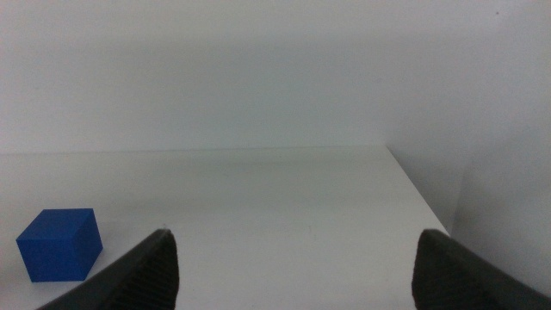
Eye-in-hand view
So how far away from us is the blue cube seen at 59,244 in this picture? Looks like 35.3 centimeters.
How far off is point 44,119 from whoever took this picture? About 63.4 centimeters from the camera.
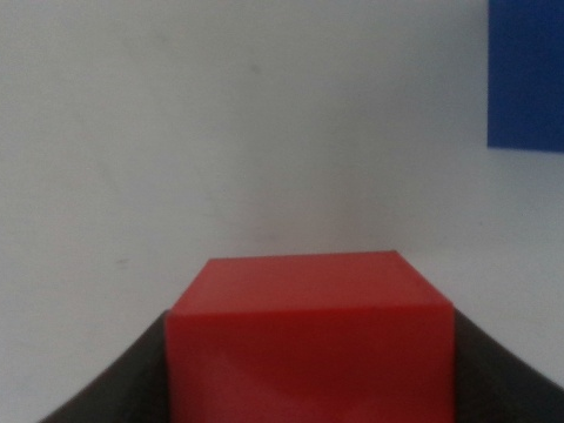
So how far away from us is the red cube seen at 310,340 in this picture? Looks like 10.4 centimeters.
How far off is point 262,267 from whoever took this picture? About 15.6 centimeters from the camera.
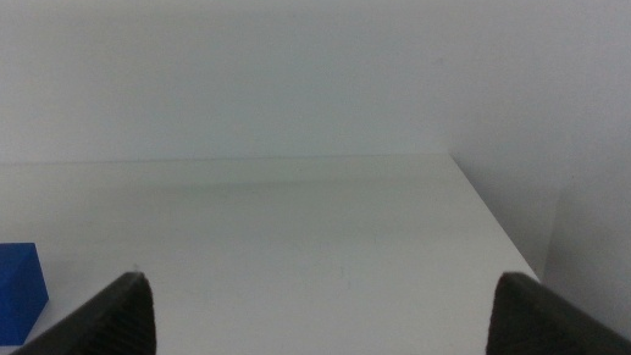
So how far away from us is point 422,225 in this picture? Looks like 52.8 centimeters.
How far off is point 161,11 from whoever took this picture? About 58.2 centimeters from the camera.
